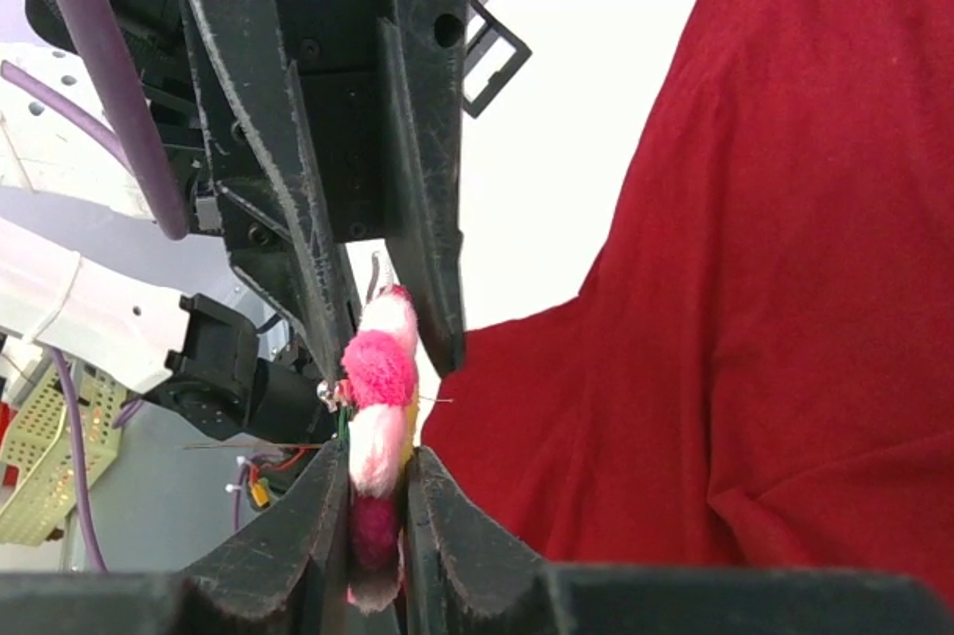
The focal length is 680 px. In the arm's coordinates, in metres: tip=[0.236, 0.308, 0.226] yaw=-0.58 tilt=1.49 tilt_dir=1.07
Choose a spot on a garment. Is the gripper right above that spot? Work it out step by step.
Garment: at (785, 408)
Spot straight below the gripper: (763, 621)
Offset right in the picture ≈ 0.034 m
Offset up in the picture ≈ 0.085 m
Picture right, in the arm's axes = (cos(yaw), sin(yaw)) = (cos(-0.58), sin(-0.58)) = (0.836, -0.548)
Picture up, in the arm's axes = (-sin(yaw), cos(yaw)) = (0.548, 0.836)
Move = offset right × picture right + offset up × picture up = 0.034 × (0.836, -0.548) + 0.085 × (0.548, 0.836) = (0.075, 0.052) m
New position = tip + move = (0.236, 0.308) + (0.075, 0.052) = (0.311, 0.360) m
Length of the move = √(0.075² + 0.052²) = 0.091 m
Lined up (within 0.02 m)? 0.091 ≥ 0.02, so no
